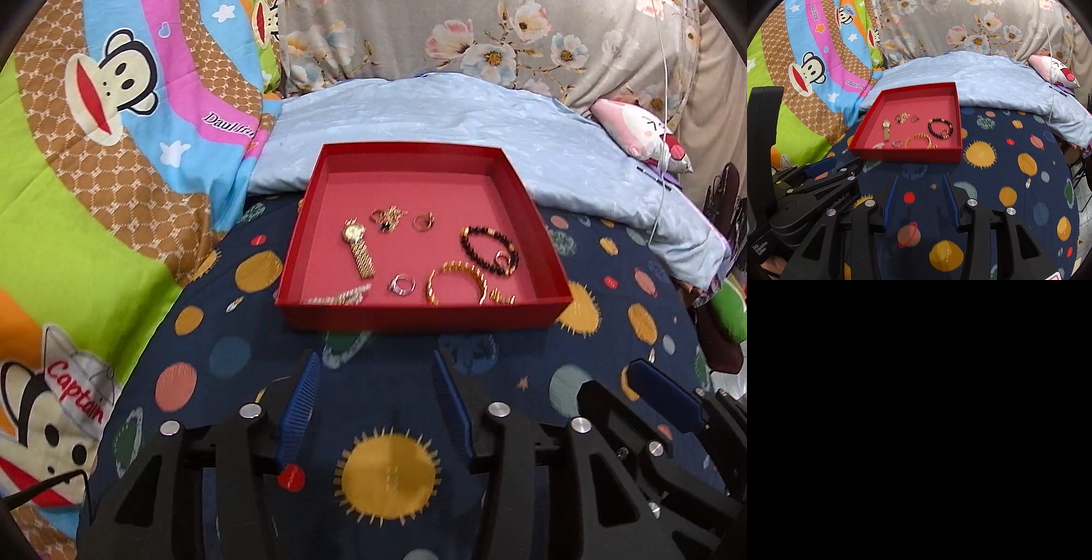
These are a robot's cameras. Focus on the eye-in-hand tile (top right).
In this image, the depth of the sheet at (x=1005, y=172) is roughly 20.7 cm.
Between the spot at (x=1015, y=106) and the spot at (x=992, y=172), the one more in the foreground is the spot at (x=992, y=172).
The depth of the spot at (x=856, y=126) is 44.3 cm.
Between the spot at (x=929, y=149) and the spot at (x=928, y=97), the one that lies farther from the camera is the spot at (x=928, y=97).
Between the spot at (x=830, y=68) and the spot at (x=881, y=250), the greater distance from the camera belongs to the spot at (x=830, y=68).
